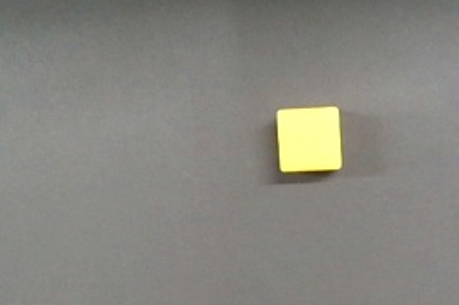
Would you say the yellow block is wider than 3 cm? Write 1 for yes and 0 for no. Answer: 1
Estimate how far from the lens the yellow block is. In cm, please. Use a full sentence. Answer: The estimated depth of the yellow block from the camera is 52.7 cm.
